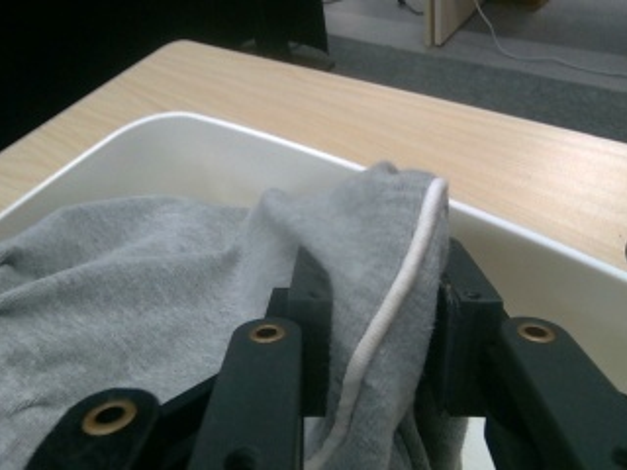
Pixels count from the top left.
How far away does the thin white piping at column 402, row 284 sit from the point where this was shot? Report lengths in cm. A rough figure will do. Estimated at 8 cm.
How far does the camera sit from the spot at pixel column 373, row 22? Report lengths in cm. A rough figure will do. Maybe 175 cm.
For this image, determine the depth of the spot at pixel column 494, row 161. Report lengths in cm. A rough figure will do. It's roughly 30 cm from the lens.
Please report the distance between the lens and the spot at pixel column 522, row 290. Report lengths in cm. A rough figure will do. That's 15 cm.
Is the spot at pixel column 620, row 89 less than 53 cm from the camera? No
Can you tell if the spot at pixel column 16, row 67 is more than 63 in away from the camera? No
